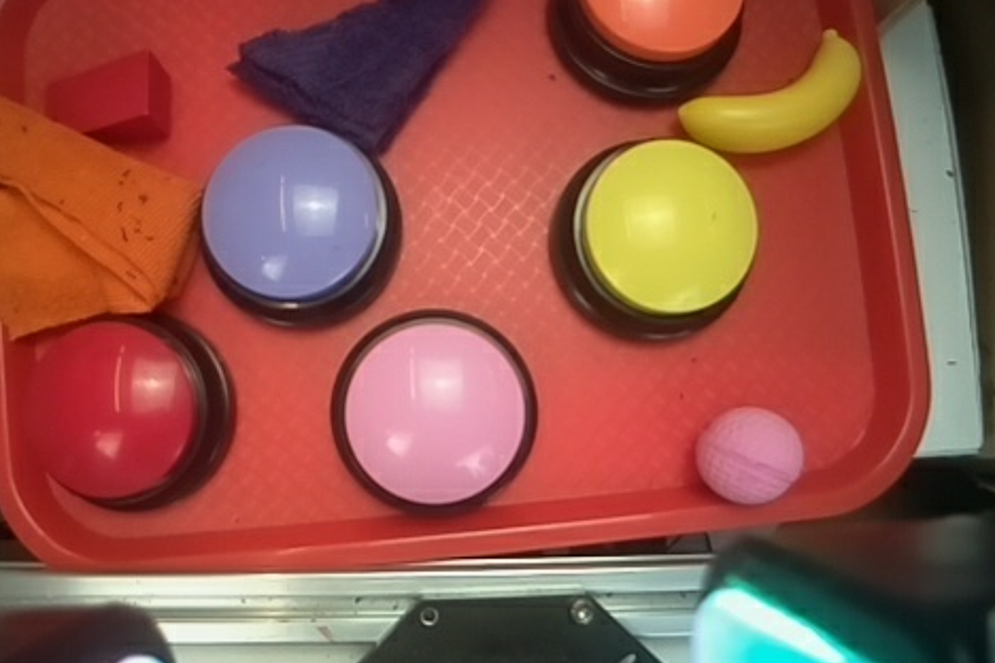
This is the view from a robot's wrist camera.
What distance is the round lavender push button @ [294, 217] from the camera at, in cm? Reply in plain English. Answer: The distance from the camera to the round lavender push button @ [294, 217] is 27.9 centimeters.
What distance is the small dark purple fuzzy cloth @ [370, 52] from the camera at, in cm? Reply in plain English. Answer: The distance from the camera to the small dark purple fuzzy cloth @ [370, 52] is 29.9 centimeters.
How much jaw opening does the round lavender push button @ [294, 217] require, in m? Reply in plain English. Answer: The real-world width of the round lavender push button @ [294, 217] is close to 0.076 meters.
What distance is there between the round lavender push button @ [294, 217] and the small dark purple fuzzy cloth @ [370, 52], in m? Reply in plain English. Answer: distance from the round lavender push button @ [294, 217] to the small dark purple fuzzy cloth @ [370, 52] is roughly 0.085 meters
